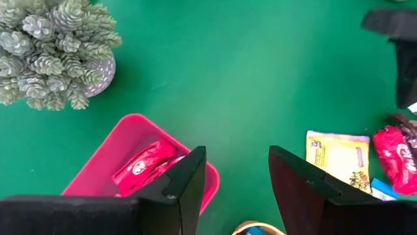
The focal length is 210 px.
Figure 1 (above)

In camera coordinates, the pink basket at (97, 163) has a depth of 22.7 centimeters.
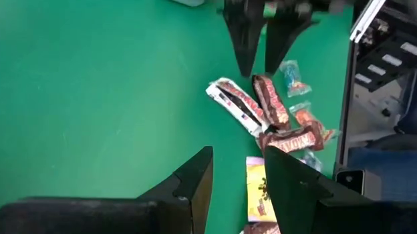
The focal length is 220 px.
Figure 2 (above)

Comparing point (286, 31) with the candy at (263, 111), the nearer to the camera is point (286, 31).
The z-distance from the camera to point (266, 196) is 25.8 centimeters.
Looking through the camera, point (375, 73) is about 58.6 centimeters away.
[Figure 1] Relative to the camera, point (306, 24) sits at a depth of 32.1 centimeters.
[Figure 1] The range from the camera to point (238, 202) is 26.5 centimeters.
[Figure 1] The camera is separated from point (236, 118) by 29.1 centimeters.
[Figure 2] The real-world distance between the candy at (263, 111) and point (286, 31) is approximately 11.0 centimeters.
